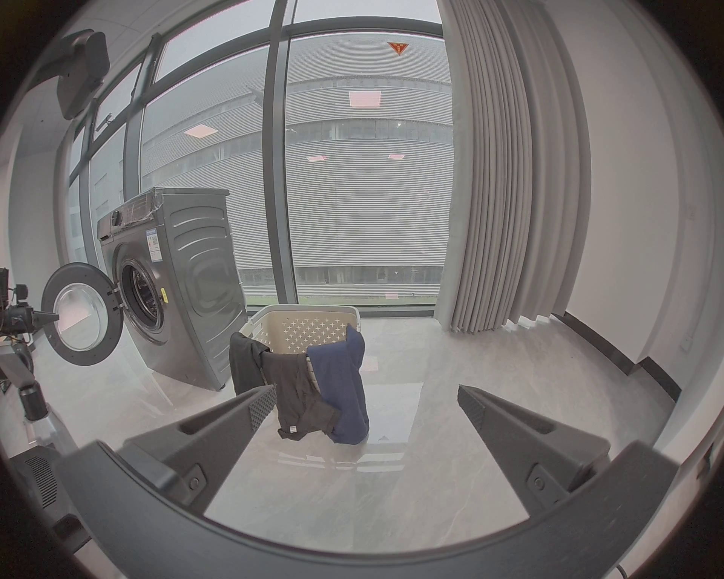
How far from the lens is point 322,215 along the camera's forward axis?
1162 millimetres

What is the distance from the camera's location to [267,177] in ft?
3.052

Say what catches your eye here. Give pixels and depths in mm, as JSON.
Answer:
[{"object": "beige laundry basket", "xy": [302, 327], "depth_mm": 752}, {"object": "navy garment", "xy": [339, 372], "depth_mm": 472}, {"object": "grey curtain", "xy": [498, 189], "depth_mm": 795}, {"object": "grey washing machine", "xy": [182, 278], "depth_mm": 533}]

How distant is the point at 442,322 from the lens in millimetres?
1137

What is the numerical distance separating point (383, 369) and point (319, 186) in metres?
1.080

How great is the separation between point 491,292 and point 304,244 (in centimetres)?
119.7

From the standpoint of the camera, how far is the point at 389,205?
1123 mm

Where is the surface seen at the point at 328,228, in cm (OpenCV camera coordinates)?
(-21.5, -38.0, 119.3)

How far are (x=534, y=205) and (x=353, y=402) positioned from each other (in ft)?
4.309

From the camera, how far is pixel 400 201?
1111mm

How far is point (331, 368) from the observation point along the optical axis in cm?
47.0

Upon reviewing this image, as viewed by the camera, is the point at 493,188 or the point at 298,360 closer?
the point at 298,360

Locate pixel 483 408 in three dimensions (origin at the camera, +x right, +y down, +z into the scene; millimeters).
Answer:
(57, 57, 75)

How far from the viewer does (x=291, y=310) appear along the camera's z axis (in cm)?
72.9

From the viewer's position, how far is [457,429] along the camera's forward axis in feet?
1.837

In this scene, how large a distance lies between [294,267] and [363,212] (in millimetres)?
583

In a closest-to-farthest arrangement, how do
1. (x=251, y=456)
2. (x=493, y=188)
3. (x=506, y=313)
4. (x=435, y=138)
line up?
(x=251, y=456)
(x=493, y=188)
(x=435, y=138)
(x=506, y=313)

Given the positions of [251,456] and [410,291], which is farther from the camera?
[410,291]
